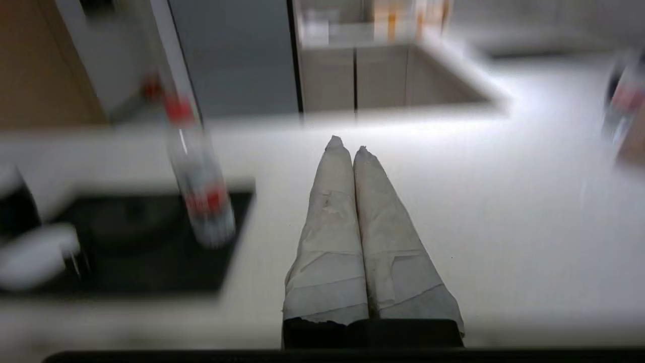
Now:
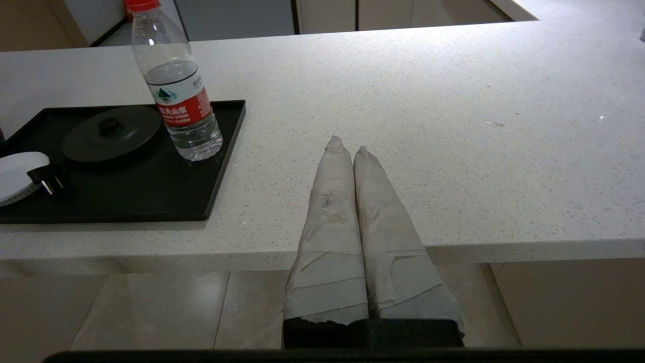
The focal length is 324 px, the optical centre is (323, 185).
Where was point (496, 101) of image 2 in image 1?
[479, 184]
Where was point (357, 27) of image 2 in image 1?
[355, 107]
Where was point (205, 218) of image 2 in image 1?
[219, 296]
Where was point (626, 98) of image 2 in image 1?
[593, 180]
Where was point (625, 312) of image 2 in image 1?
out of view
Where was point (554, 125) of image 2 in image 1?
[531, 205]
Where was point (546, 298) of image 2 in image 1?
out of view
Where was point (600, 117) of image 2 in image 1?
[572, 198]
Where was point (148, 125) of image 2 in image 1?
[171, 210]
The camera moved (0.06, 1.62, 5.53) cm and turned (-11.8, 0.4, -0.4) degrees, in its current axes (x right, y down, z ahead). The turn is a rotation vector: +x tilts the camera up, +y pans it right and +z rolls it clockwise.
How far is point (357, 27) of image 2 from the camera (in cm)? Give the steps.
In image 1: (355, 107)
Lens distortion: small
Without the rotation = (355, 107) rotated by (11.8, -0.4, 0.4) degrees = (356, 32)
Parallax in y = 32 − 27 = 5 px, too small to triangulate
Depth ≈ 186.2 cm
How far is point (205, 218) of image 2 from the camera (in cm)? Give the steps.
In image 1: (219, 296)
Lens distortion: small
Without the rotation = (219, 296) rotated by (11.8, -0.4, 0.4) degrees = (221, 225)
Parallax in x = 221 − 205 = 16 px
Pixels from centre = 221 − 323 = -102 px
Depth = (focal length × move right − pixels from centre × move ahead) / parallax = (324 × 0.06 − (-102) × 5.53) / 16 = (19.44 − (-564.06)) / 16 = 583.5 / 16 = 36.5 cm
